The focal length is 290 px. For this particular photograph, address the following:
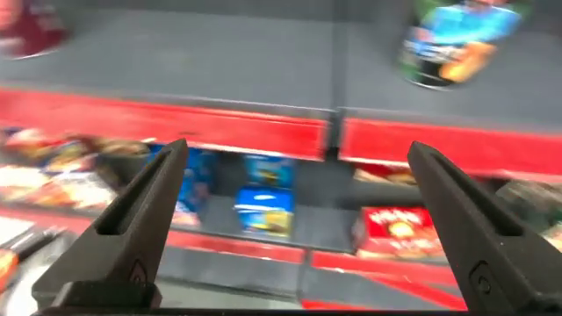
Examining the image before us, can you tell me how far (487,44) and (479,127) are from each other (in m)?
0.067

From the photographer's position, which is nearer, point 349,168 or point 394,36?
point 394,36

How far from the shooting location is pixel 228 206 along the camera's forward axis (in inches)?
26.62

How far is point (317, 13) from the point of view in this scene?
1.130 ft

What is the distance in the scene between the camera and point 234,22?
340 millimetres

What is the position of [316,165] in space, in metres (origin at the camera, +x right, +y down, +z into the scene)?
(0.092, 0.021, 0.724)

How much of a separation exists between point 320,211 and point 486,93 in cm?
45.4

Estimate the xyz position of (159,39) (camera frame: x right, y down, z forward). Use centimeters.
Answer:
(-13.8, -13.5, 32.6)

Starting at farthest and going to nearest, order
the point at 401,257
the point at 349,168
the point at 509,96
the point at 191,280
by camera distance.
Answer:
1. the point at 191,280
2. the point at 349,168
3. the point at 401,257
4. the point at 509,96

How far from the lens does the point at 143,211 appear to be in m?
0.082

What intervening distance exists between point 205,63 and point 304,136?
0.132 meters

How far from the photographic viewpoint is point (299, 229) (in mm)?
644

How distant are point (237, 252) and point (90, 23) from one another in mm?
510

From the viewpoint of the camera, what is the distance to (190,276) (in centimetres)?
85.3

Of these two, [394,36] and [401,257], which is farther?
[401,257]

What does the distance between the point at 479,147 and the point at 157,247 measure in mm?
267

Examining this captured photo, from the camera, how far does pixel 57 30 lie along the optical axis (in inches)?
12.34

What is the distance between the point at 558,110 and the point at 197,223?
61.6 centimetres

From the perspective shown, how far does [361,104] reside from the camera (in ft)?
0.851

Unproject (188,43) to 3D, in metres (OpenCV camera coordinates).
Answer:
(-0.102, -0.127, 0.319)

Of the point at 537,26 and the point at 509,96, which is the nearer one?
the point at 509,96

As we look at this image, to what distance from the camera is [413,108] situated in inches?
10.01

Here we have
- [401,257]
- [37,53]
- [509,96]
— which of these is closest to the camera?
[509,96]
